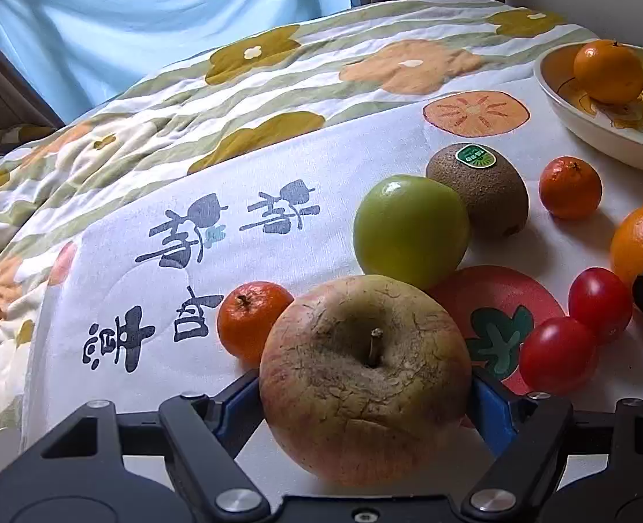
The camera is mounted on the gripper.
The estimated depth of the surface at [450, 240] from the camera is 19 centimeters.
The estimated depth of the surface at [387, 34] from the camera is 94 centimeters.
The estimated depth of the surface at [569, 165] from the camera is 20 centimeters.
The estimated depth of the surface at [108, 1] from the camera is 116 centimeters.
